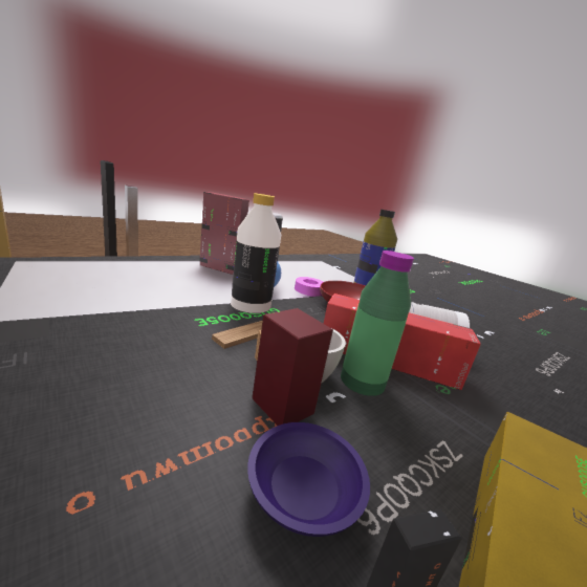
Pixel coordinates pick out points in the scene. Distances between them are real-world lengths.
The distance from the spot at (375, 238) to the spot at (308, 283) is 16 cm.
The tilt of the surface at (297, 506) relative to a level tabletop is 0°.
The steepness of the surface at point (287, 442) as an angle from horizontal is 47°.
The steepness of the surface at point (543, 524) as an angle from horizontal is 0°.
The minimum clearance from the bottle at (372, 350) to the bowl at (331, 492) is 9 cm.
